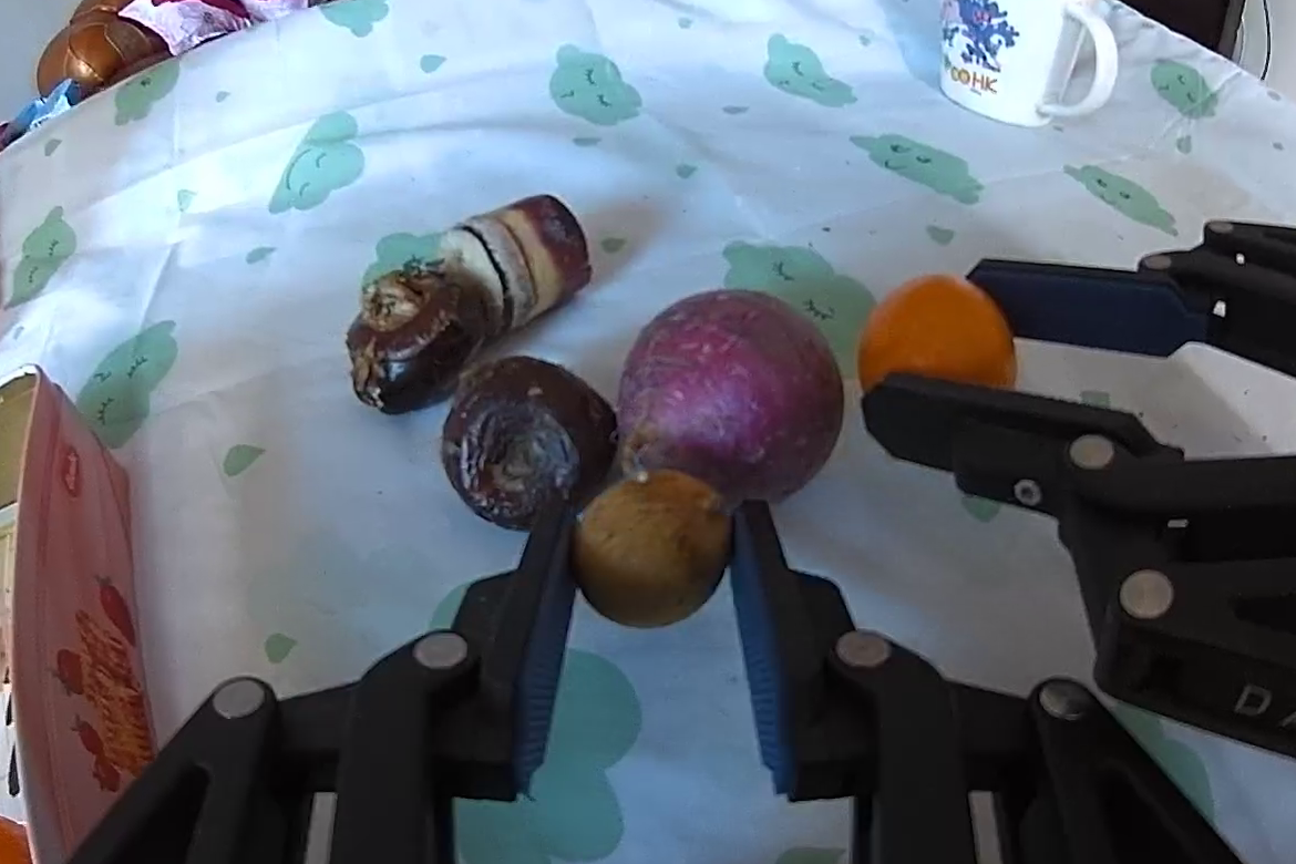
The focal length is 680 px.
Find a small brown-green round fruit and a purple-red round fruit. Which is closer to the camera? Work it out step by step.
Small brown-green round fruit: at (649, 545), depth: about 10.3 cm
Purple-red round fruit: at (729, 380), depth: about 13.2 cm
Compare the depths: 10.3 < 13.2
Closer to the camera: small brown-green round fruit
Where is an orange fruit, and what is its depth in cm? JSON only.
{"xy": [938, 326], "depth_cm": 12.5}
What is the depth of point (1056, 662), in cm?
12.2
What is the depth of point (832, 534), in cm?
15.2
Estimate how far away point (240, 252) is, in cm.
25.0
